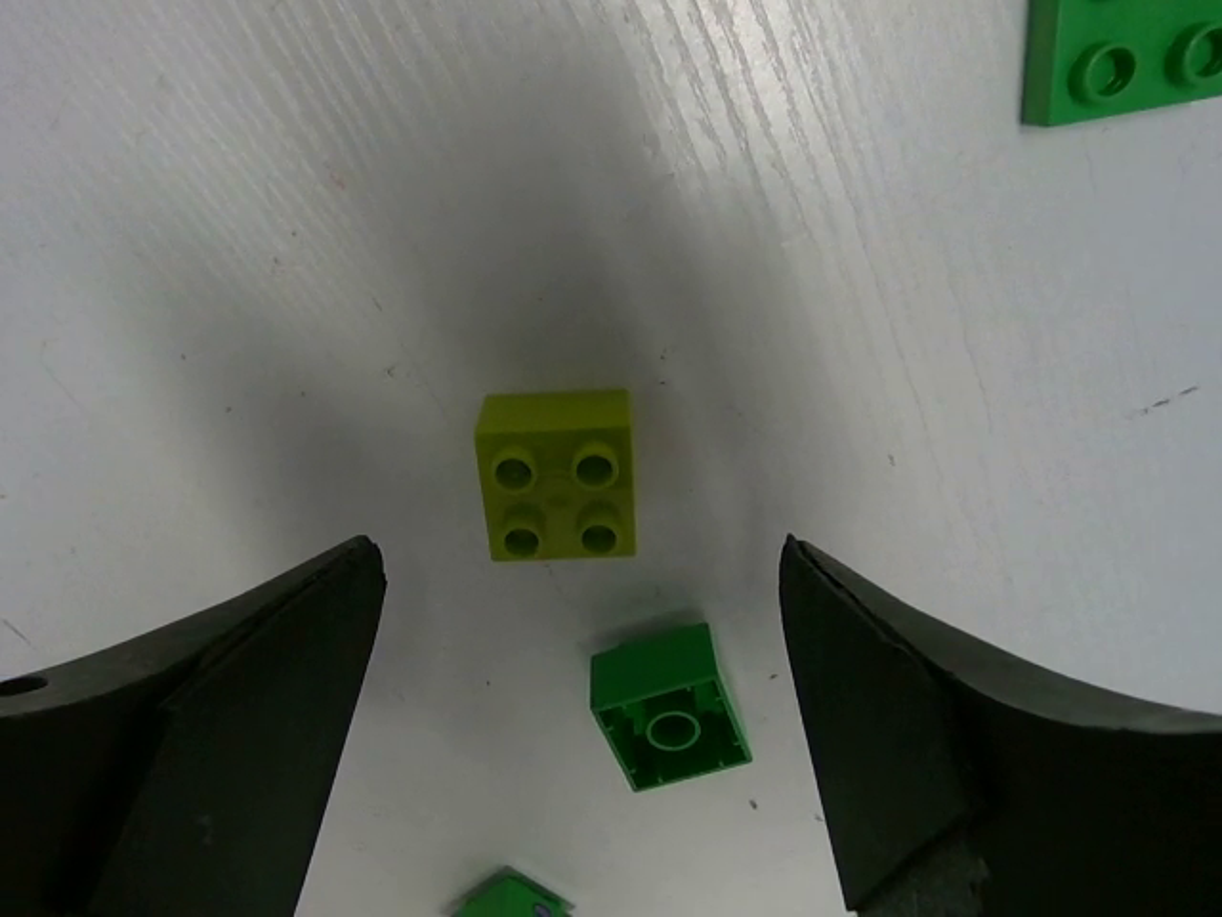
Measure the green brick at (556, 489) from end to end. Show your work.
True size ≈ 3.5 cm
Endpoints: (552, 395), (559, 559)
Apparent size = √((559 − 552)² + (559 − 395)²) = 164 px
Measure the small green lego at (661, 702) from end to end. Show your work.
True size ≈ 3.6 cm
Endpoints: (641, 640), (687, 778)
Apparent size = √((687 − 641)² + (778 − 640)²) = 145 px
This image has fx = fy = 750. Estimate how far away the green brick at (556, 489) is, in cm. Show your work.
Depth = focal length × true size / apparent size = 750 × 3.5 / 164 = 16.0 cm
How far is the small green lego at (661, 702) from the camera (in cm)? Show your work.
Depth = focal length × true size / apparent size = 750 × 3.6 / 145 = 18.6 cm
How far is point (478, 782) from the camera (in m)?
0.222
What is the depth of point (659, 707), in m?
0.182
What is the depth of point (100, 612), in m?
0.191
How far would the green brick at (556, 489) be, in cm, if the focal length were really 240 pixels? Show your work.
Depth = focal length × true size / apparent size = 240 × 3.5 / 164 = 5.1 cm
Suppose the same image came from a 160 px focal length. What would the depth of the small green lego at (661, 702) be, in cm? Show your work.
Depth = focal length × true size / apparent size = 160 × 3.6 / 145 = 4.0 cm
